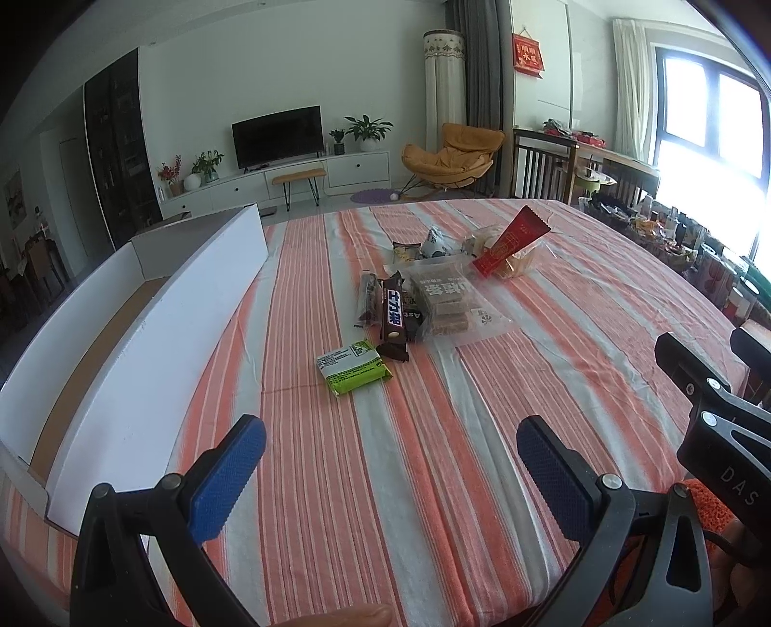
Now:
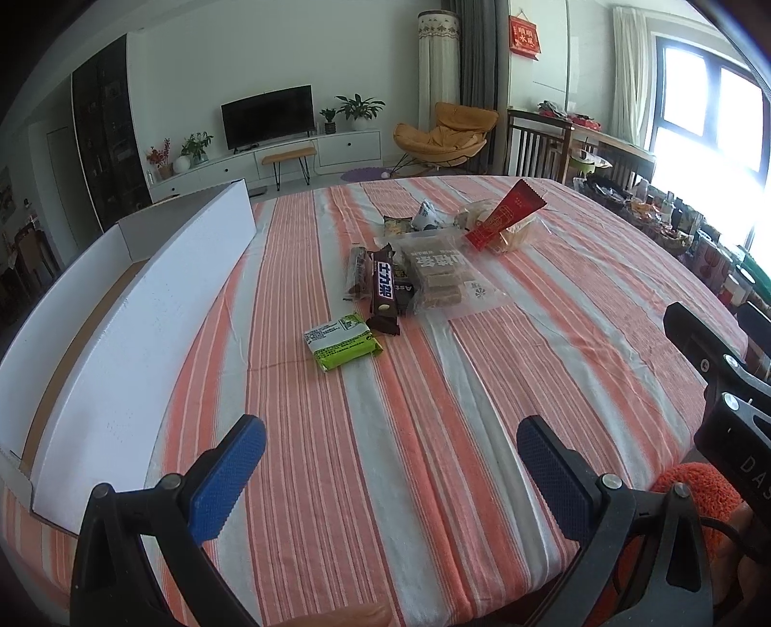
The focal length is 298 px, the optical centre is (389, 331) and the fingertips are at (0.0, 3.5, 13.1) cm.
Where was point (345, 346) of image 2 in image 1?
[356, 372]
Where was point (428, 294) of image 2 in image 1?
[436, 322]
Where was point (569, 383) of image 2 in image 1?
[572, 406]
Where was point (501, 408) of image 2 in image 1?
[505, 432]
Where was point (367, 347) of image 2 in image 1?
[377, 373]
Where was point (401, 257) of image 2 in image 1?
[410, 285]
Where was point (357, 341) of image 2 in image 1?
[367, 367]
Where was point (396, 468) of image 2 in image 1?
[404, 488]
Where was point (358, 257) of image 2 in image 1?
[368, 284]
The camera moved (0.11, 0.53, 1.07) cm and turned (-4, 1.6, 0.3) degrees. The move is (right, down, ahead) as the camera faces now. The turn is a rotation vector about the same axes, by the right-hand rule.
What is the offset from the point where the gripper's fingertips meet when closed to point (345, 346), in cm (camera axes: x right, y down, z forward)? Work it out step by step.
In image 1: (356, 372)
Lens distortion: small
Without the rotation = (356, 372) rotated by (4, -1.6, -0.3) degrees = (348, 351)
Disparity in y = 351 - 346 = 5 px, too small to triangulate
Depth by eye ≈ 24.3 cm
Right of the camera = (x - centre x) * depth / focal length = (345 - 389) * 24.3 / 298 = -3.6 cm
Down from the camera = (y - centre y) * depth / focal length = (346 - 331) * 24.3 / 298 = 1.2 cm
Offset = (right, down, depth) - fingertips = (-3.6, 1.2, 24.3) - (0.0, 3.5, 13.1) = (-3.6, -2.3, 11.2) cm
Between the fingers? no
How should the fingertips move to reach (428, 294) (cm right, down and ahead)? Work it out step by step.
In image 1: (436, 322)
Lens distortion: small
Without the rotation = (436, 322) rotated by (4, -1.6, -0.3) degrees = (428, 301)
Disparity in y = 301 - 294 = 7 px, too small to triangulate
Depth by eye ≈ 26.9 cm
Right of the camera = (x - centre x) * depth / focal length = (428 - 389) * 26.9 / 298 = 3.5 cm
Down from the camera = (y - centre y) * depth / focal length = (294 - 331) * 26.9 / 298 = -3.3 cm
Offset = (right, down, depth) - fingertips = (3.5, -3.3, 26.9) - (0.0, 3.5, 13.1) = (3.5, -6.8, 13.8) cm
Between the fingers? no
